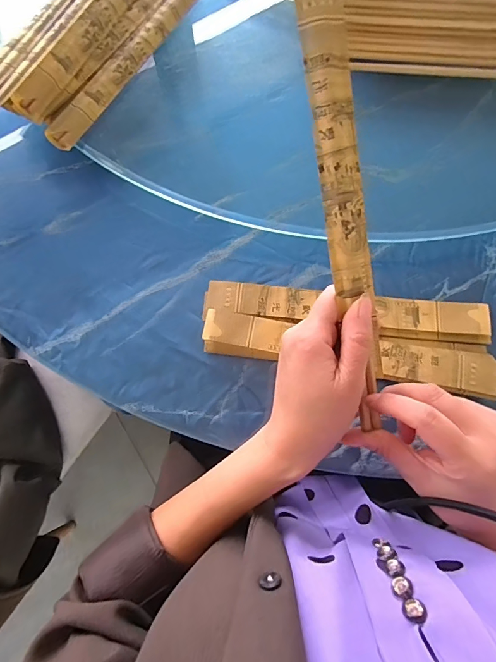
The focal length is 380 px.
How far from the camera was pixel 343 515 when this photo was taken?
0.339m

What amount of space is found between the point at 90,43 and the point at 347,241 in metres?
0.358

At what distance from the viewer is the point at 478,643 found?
191 millimetres

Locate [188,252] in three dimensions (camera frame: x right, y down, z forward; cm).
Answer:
(-6.2, -8.3, 39.2)

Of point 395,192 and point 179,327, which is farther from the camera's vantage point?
point 395,192

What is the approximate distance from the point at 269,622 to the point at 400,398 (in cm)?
14.6

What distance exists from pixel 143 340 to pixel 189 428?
0.314 feet

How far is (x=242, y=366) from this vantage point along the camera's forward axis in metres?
0.365

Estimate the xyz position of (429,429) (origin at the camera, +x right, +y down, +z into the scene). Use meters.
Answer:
(0.110, 0.059, 0.237)

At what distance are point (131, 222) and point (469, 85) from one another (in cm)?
40.9

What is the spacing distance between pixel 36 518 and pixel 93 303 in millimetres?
381

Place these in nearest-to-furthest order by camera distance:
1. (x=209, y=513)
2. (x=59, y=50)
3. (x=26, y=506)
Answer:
(x=209, y=513)
(x=59, y=50)
(x=26, y=506)

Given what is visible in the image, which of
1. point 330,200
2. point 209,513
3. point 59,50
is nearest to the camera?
point 330,200

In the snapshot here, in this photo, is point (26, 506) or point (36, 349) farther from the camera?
point (26, 506)

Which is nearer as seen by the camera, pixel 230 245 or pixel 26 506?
pixel 230 245

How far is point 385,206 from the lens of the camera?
409mm

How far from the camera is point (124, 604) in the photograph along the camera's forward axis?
0.281 metres

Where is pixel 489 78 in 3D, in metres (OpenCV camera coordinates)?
(0.266, -0.279, 0.415)

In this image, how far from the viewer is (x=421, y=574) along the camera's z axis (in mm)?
231

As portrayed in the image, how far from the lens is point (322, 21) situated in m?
0.227

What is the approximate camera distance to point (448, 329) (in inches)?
14.28

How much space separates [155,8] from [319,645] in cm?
57.5

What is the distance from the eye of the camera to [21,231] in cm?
39.6
